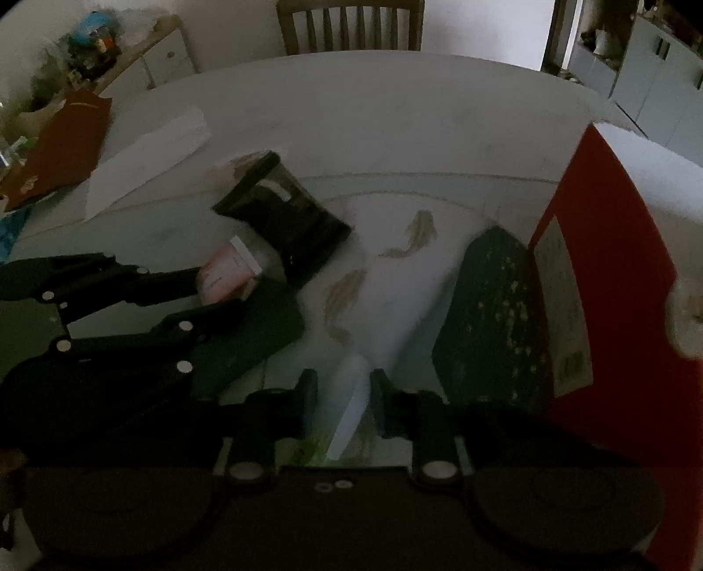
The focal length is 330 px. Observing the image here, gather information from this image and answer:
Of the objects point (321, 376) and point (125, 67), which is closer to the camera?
point (321, 376)

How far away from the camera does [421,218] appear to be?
22.3cm

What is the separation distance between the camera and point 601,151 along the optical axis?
0.347 ft

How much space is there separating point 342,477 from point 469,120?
337 mm

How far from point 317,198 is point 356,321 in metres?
0.105

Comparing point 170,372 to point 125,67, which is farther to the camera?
point 125,67

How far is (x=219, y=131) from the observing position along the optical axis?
0.299m

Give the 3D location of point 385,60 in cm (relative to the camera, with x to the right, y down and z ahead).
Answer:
(5.5, -32.6, 35.7)

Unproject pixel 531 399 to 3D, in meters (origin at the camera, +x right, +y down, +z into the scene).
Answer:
(0.107, 0.057, 0.160)

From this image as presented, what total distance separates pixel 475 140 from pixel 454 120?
3.7cm

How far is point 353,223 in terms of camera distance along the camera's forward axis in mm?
224

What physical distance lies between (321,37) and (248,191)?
1.023m

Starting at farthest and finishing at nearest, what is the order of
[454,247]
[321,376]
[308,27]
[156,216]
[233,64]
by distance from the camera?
[233,64] > [308,27] > [156,216] > [454,247] > [321,376]

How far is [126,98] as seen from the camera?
1.812 feet

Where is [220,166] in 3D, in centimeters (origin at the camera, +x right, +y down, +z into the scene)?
(-11.4, -12.3, 26.9)

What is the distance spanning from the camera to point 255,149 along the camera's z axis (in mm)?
274

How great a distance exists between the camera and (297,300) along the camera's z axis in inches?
7.86

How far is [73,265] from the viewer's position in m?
0.137

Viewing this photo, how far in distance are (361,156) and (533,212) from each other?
0.149 m

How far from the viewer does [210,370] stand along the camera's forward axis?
18.1cm

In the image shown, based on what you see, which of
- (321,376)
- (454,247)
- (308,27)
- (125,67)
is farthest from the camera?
(308,27)

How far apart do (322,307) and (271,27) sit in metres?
1.102

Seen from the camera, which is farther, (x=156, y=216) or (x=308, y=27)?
(x=308, y=27)
